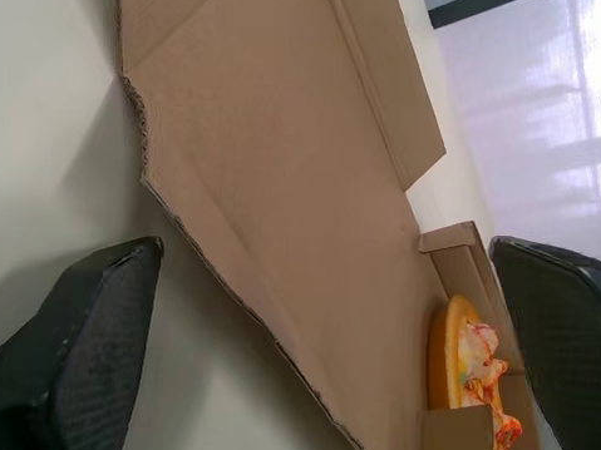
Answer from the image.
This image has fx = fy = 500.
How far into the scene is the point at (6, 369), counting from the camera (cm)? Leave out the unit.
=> 5.9
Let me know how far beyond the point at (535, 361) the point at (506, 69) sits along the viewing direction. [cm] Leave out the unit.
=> 76.8
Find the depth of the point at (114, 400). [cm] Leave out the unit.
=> 7.3
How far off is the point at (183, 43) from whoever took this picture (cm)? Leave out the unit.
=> 12.4
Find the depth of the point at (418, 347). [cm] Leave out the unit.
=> 29.3
